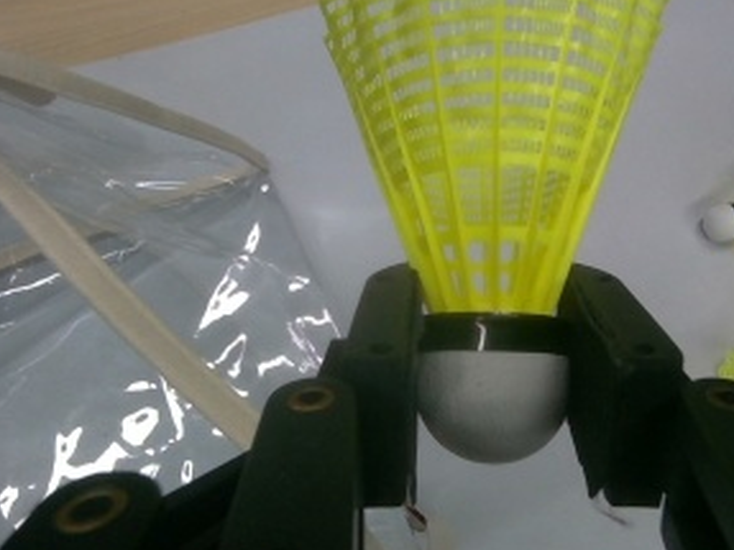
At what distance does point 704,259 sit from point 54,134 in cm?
43.3

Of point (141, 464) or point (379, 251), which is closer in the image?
point (141, 464)

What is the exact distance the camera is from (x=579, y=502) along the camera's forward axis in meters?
0.321

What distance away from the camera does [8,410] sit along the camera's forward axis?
12.34 inches

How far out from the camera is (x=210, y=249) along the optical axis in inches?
13.59

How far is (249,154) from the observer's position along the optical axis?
1.136ft

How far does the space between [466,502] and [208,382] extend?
23.1cm

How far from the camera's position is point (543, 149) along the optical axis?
2.77 inches

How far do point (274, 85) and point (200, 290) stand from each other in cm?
14.5

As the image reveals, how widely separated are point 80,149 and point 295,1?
0.573 ft

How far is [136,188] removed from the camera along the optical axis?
34.6 cm

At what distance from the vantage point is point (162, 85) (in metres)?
0.371

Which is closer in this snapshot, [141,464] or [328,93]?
[141,464]

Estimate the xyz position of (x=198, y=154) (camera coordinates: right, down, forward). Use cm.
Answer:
(-10.1, -7.3, 35.3)

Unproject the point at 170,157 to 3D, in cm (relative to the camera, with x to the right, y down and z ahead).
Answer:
(-11.7, -7.1, 35.2)

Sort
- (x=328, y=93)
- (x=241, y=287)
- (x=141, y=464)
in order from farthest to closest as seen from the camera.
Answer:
(x=328, y=93) → (x=241, y=287) → (x=141, y=464)

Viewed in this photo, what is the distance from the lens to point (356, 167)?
36.9cm

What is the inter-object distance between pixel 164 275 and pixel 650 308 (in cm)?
31.3

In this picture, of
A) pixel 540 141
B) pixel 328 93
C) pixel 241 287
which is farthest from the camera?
pixel 328 93

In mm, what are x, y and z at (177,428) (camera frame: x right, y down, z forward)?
(-102, 84, 317)

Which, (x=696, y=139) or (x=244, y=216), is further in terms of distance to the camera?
(x=696, y=139)

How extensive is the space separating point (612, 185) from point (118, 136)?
32.7cm

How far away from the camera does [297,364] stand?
1.086 feet
